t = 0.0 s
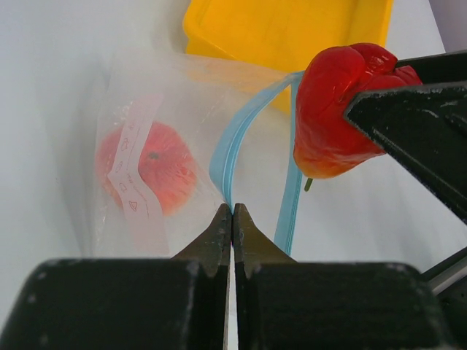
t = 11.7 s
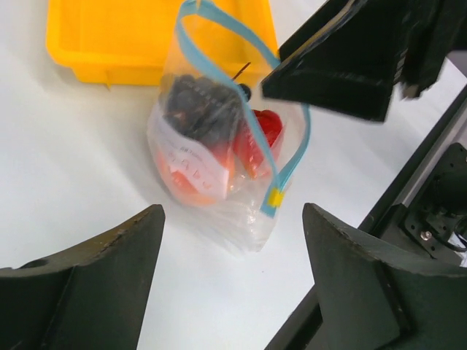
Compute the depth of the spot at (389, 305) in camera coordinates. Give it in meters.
0.068
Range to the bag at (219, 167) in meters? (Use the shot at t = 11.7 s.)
0.236
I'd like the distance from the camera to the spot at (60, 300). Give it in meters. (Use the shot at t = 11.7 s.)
0.063
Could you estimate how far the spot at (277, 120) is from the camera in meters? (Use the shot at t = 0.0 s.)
0.370
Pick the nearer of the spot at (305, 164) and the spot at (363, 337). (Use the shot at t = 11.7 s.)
spot at (363, 337)
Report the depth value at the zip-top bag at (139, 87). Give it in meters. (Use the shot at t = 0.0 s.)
0.301
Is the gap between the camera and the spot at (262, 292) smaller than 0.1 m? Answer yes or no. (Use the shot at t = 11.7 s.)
No
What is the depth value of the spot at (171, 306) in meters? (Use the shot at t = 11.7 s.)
0.288
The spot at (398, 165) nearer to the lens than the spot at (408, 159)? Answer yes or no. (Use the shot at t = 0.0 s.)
No
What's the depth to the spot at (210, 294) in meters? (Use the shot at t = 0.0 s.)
0.046
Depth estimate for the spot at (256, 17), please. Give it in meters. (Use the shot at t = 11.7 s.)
0.374
